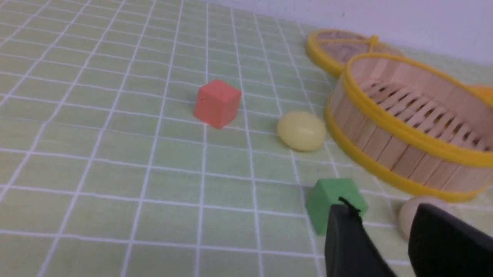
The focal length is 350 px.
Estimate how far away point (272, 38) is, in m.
0.64
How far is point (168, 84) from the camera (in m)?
0.42
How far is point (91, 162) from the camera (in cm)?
29.6
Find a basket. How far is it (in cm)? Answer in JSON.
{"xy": [396, 123], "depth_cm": 35.6}
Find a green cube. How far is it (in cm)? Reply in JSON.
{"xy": [331, 189], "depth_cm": 29.8}
